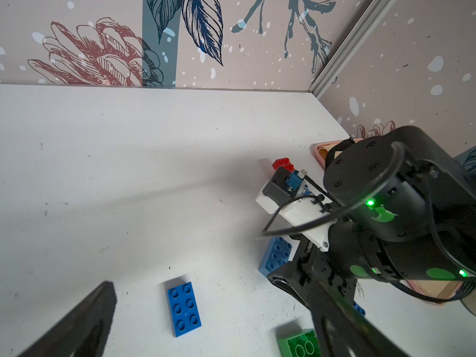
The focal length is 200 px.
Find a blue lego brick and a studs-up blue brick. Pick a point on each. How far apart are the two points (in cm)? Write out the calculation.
Blue lego brick: at (185, 319), depth ≈ 23.9 cm
Studs-up blue brick: at (279, 248), depth ≈ 32.3 cm
Gap across the image ≈ 15.0 cm
Depth gap = 32.3 - 23.9 = 8.4 cm
Distance = √(gap across the image² + depth gap²) = √(15.0² + 8.4²) = 17.2 cm
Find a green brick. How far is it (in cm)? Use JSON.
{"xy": [299, 345], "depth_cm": 25.9}
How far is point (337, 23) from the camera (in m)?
0.646
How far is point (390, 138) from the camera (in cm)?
15.6
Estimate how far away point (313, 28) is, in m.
0.626
